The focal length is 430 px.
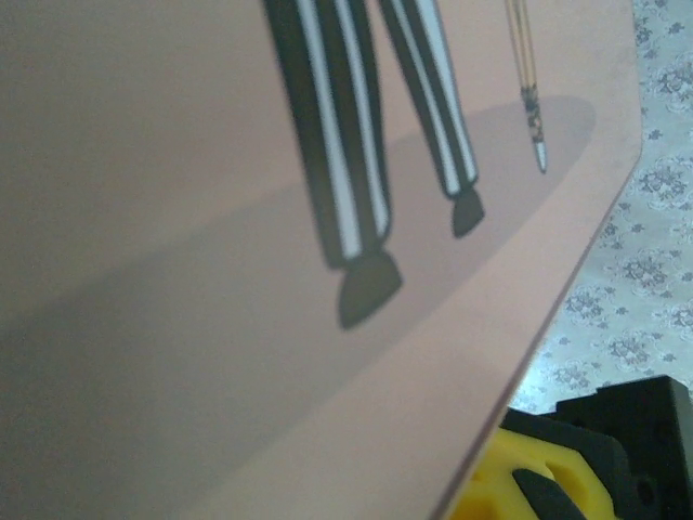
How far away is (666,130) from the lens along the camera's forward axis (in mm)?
1334

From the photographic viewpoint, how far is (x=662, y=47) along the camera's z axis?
128.3cm

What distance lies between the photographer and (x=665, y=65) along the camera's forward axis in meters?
1.293

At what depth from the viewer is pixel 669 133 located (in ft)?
4.374

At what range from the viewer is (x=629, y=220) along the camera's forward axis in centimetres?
143.7
